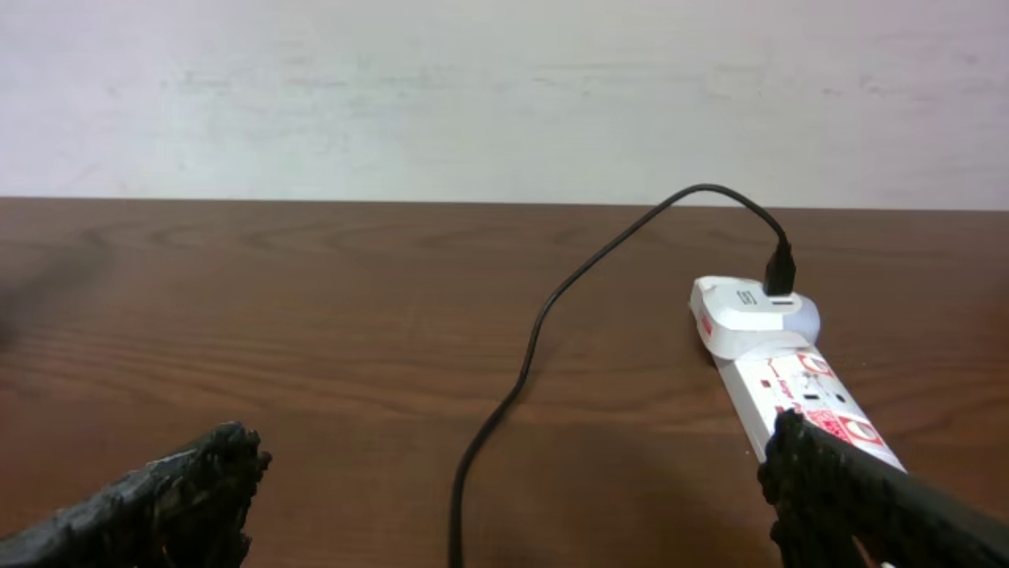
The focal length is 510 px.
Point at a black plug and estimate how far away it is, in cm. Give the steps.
Location: (779, 275)
Endpoints: (777, 295), (783, 242)
Apparent span = √((783 − 777)² + (295 − 242)²) = 53 px
Actual span ≈ 3.5 cm
Distance = focal length × actual span / apparent span = 510 × 3.5 / 53 = 33.7 cm
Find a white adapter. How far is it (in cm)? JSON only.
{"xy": [759, 330], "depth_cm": 31.9}
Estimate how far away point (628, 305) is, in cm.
42.5
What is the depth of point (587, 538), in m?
0.253
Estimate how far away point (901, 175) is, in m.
0.572
